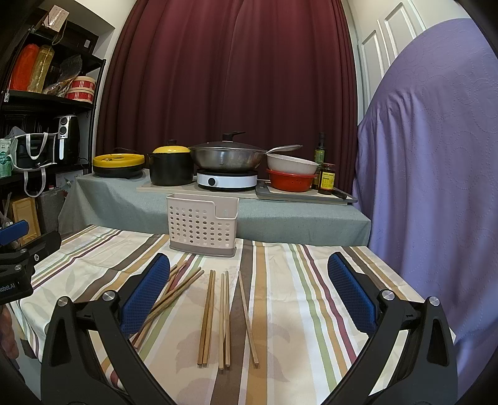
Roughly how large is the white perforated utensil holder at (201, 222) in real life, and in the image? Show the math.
Physical span ≈ 15.9 cm
Opposite edges: (199, 254), (202, 195)
Span in pixels = sqrt((202 - 199)^2 + (254 - 195)^2) = 59 px
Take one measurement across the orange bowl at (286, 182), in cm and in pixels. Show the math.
Physical span ≈ 17.2 cm
Opposite edges: (270, 179), (311, 184)
Span in pixels = sqrt((311 - 270)^2 + (184 - 179)^2) = 41 px
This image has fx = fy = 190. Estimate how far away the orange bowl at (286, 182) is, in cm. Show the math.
Depth = focal length * physical span / span in pixels = 190 * 17.2 / 41 = 79.7 cm
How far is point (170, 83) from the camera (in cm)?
103.0
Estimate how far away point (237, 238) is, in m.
0.636
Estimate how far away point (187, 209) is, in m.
0.461
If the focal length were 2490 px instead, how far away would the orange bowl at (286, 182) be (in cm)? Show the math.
Depth = focal length * physical span / span in pixels = 2490 * 17.2 / 41 = 1044.6 cm
